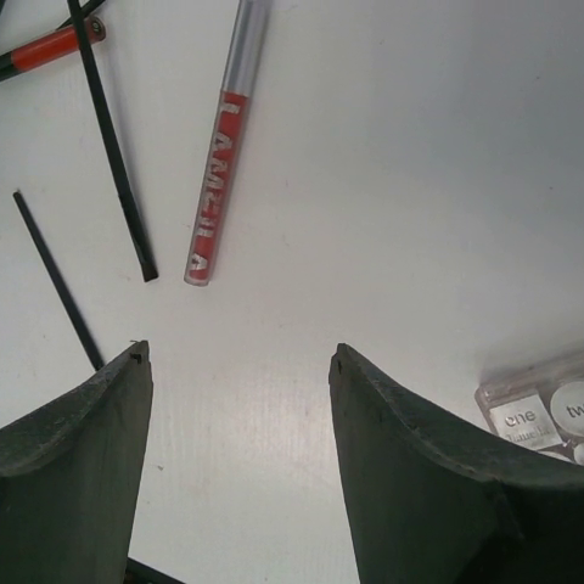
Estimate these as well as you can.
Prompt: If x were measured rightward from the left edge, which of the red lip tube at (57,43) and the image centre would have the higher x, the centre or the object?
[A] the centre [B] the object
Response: [A] the centre

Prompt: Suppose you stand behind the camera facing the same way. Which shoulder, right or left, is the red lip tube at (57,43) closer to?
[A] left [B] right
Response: [A] left

